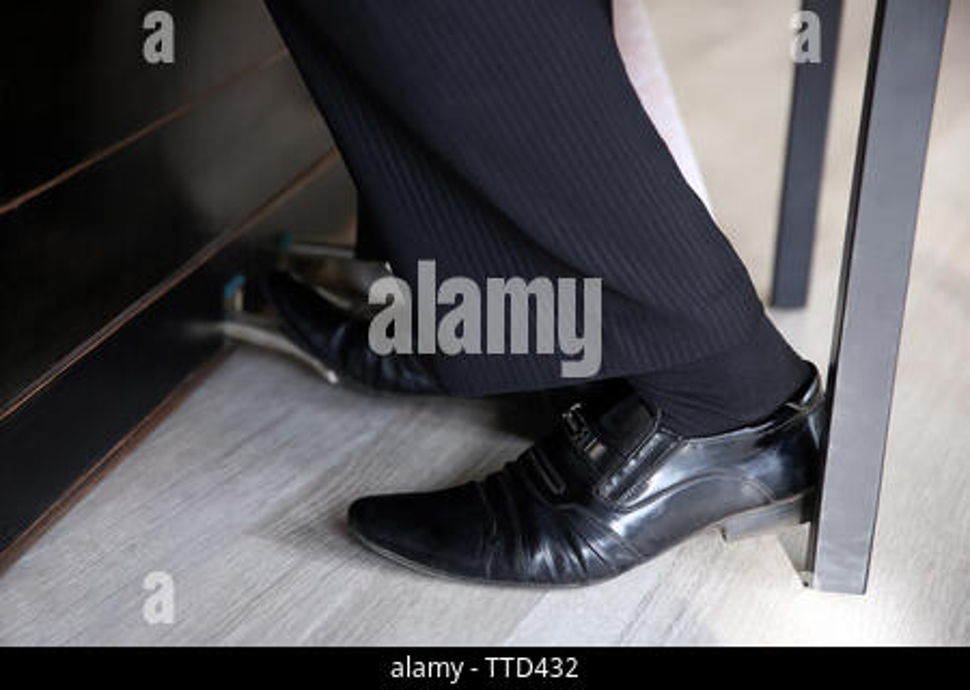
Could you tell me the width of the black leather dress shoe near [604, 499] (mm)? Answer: 104
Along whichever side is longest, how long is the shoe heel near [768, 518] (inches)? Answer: 2.5
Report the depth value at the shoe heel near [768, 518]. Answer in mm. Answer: 1296
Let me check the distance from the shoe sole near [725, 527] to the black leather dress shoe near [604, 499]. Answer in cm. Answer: 8.7
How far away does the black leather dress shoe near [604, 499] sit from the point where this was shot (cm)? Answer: 126.8
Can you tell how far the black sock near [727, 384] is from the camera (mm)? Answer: 1238
